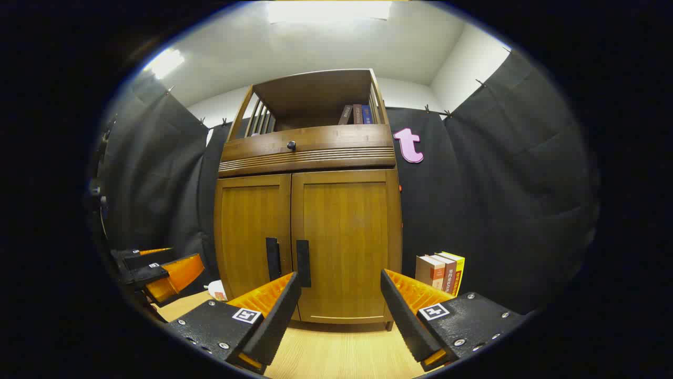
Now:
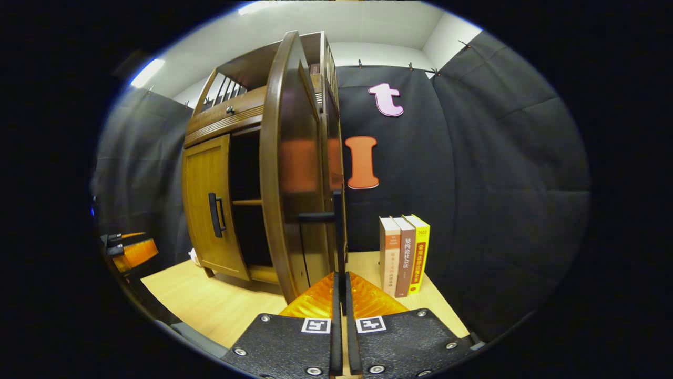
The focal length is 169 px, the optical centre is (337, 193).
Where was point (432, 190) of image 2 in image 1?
[448, 229]
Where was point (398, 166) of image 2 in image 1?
[420, 209]
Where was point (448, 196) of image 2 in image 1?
[460, 232]
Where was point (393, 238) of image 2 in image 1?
[439, 271]
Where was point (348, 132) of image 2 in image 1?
hidden
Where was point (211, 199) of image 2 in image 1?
[270, 243]
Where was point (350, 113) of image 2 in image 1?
hidden
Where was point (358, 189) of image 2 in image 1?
hidden
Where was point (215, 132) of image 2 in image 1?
[269, 168]
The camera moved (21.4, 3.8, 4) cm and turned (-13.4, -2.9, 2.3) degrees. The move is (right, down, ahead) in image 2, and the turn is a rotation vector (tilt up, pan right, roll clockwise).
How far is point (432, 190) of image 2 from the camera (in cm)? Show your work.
Match in image 1: (448, 229)
Lens distortion: too large to triangulate
Depth ≈ 83.8 cm
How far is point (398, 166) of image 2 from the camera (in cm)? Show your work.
Match in image 1: (420, 209)
Lens distortion: too large to triangulate
Depth ≈ 87.3 cm
